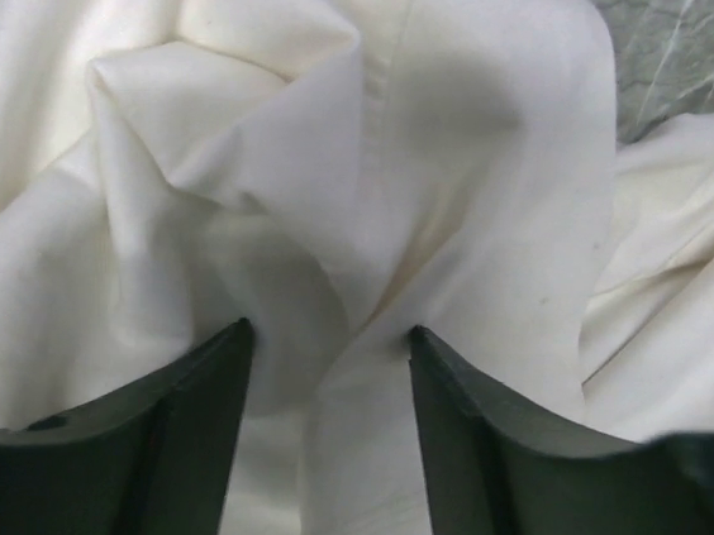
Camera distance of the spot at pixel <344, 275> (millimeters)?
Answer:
About 135 millimeters
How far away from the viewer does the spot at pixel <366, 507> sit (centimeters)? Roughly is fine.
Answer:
About 16 centimeters
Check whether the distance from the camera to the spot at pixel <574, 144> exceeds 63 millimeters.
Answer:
Yep
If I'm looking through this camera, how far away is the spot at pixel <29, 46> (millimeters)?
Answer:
About 106 millimeters
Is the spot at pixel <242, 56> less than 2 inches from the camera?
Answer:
Nope
